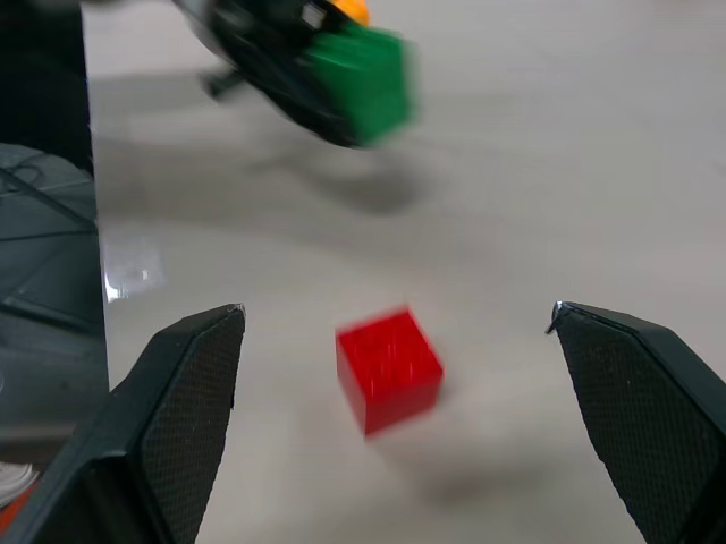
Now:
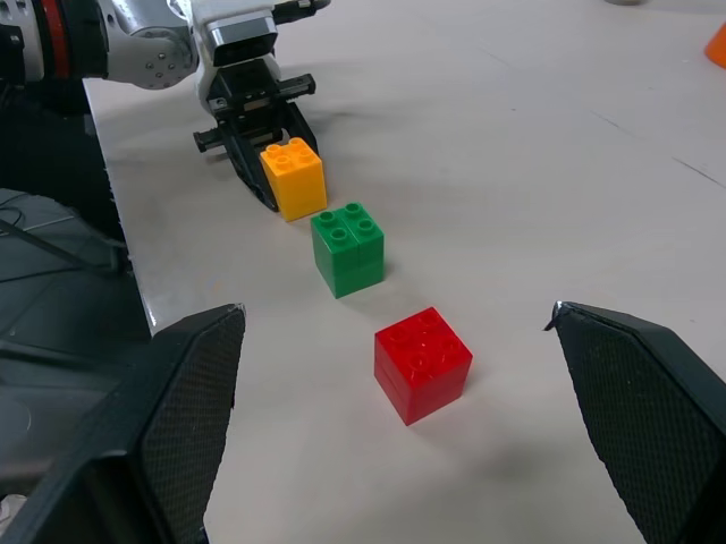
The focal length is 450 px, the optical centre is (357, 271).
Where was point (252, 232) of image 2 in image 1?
[229, 208]
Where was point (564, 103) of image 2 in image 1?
[591, 89]
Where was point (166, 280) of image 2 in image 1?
[130, 253]
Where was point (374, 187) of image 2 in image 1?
[369, 167]
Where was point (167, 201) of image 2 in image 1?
[145, 167]
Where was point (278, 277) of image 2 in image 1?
[250, 258]
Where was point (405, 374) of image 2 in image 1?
[363, 383]
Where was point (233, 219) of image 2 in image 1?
[211, 191]
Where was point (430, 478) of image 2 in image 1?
[383, 503]
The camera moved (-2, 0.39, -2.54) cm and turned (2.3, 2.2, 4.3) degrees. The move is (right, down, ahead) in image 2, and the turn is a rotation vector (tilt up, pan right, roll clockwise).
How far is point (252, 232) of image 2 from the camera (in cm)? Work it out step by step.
Match in image 1: (229, 208)
Lens distortion: small
Without the rotation = (229, 208) rotated by (-2.3, -2.2, -4.3) degrees = (207, 236)
Disparity in x = 207 - 252 = -45 px
Pixels from centre = 207 - 357 = -150 px
Depth = (focal length × move right - pixels from centre × move ahead) / disparity = (450 × (-2) - (-150) × (-2.54)) / (-45) = (-900 - 381) / (-45) = -1281 / (-45) = 28.5 cm
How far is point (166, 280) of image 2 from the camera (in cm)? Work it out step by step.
Match in image 1: (130, 253)
Lens distortion: small
Without the rotation = (130, 253) rotated by (-2.3, -2.2, -4.3) degrees = (108, 289)
Disparity in x = 108 - 166 = -58 px
Pixels from centre = 108 - 357 = -249 px
Depth = (focal length × move right - pixels from centre × move ahead) / disparity = (450 × (-2) - (-249) × (-2.54)) / (-58) = (-900 - 632.46) / (-58) = -1532.46 / (-58) = 26.4 cm
